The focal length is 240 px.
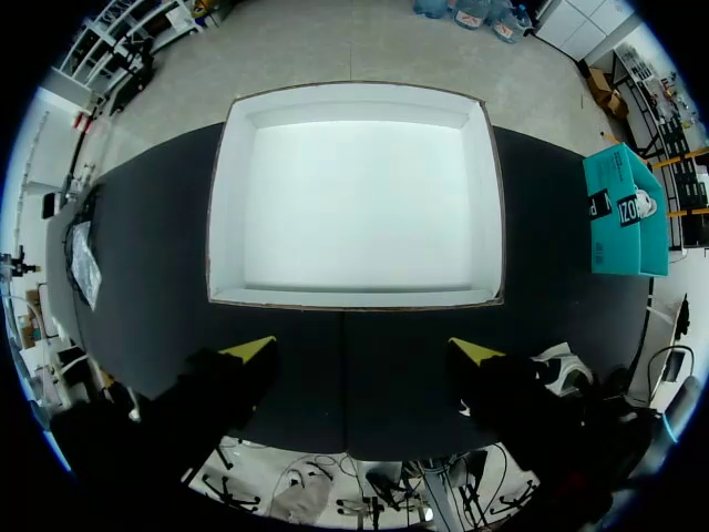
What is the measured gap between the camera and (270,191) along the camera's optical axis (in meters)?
0.349

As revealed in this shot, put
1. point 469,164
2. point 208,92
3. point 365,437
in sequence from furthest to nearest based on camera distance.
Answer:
point 208,92, point 365,437, point 469,164

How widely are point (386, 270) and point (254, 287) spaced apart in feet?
0.698

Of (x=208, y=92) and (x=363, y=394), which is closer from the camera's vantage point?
(x=363, y=394)

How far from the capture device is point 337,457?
1.192 ft

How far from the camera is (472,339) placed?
0.352m

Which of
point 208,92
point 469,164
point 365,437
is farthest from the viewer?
point 208,92

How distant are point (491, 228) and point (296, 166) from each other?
12.13 inches

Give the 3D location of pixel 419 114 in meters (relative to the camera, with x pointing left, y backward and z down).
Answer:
(-0.098, -0.318, -0.238)

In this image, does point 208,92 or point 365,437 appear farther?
point 208,92

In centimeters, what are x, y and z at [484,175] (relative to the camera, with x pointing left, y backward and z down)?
(-18.0, -28.4, -12.2)

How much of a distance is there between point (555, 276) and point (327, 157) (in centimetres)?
48.8

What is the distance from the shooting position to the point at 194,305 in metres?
0.361

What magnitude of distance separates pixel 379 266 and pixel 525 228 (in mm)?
283

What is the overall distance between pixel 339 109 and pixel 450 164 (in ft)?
0.658

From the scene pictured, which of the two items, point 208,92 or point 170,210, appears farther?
point 208,92

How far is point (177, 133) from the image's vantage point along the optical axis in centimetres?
113.0

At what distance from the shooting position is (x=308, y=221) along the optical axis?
34.9 cm

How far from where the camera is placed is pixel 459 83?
1082mm

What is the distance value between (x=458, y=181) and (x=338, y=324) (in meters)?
0.302

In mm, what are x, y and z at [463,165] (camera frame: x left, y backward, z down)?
(-177, -344, -162)

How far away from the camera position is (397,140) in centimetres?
34.4

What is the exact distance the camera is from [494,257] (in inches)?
10.57
